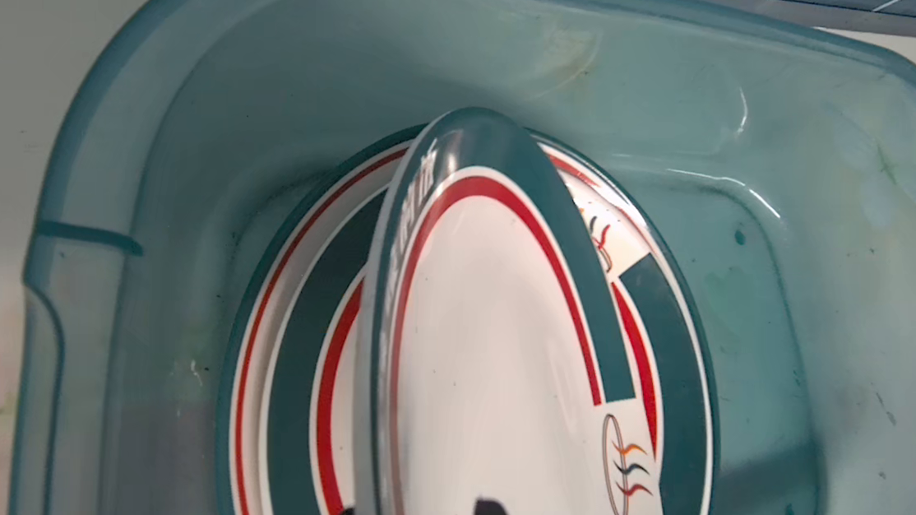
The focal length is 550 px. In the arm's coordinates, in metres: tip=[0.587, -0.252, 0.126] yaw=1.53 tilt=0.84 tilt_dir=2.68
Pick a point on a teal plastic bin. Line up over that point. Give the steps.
Teal plastic bin: pixel (885, 246)
Spot straight below the gripper: (314, 451)
Offset right in the image ~ 0.288 m
Offset up in the image ~ 0.077 m
Image right, in the arm's axes = (cos(yaw), sin(yaw)) = (cos(1.53), sin(1.53)) = (0.041, 0.999)
Image up, in the arm's axes = (-sin(yaw), cos(yaw)) = (-0.999, 0.041)
Move = offset right * image right + offset up * image up = 0.288 * (0.041, 0.999) + 0.077 * (-0.999, 0.041) = (-0.065, 0.291) m
Target = tip + move = (0.587, -0.252) + (-0.065, 0.291) = (0.522, 0.039) m
Length of the move = sqrt((-0.065)**2 + 0.291**2) = 0.298 m
Lined up already (within 0.02 m)? 0.298 >= 0.02, so no
